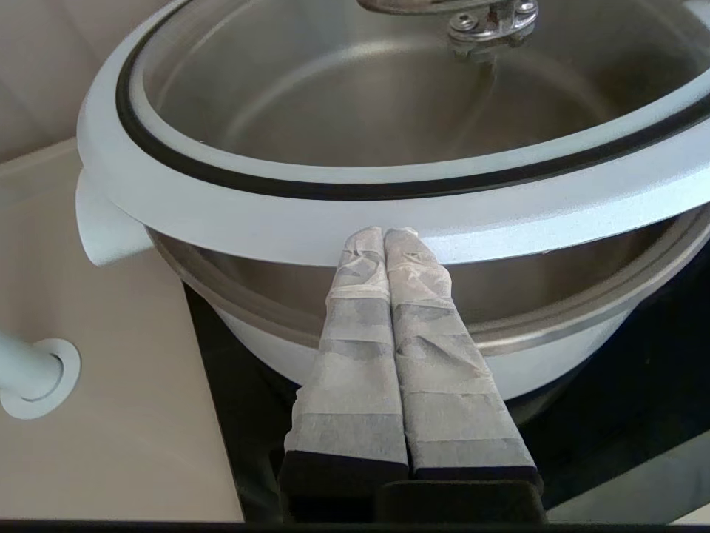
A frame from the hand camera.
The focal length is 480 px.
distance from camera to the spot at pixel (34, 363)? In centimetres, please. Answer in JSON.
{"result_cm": 31}
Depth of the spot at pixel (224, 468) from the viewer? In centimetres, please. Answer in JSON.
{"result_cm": 29}
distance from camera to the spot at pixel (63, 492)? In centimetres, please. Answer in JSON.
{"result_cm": 29}
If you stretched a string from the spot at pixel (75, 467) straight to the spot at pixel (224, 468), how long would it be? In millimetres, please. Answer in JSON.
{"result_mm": 97}
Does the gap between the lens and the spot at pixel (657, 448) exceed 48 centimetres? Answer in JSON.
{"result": false}
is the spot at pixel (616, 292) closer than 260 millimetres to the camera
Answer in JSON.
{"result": true}
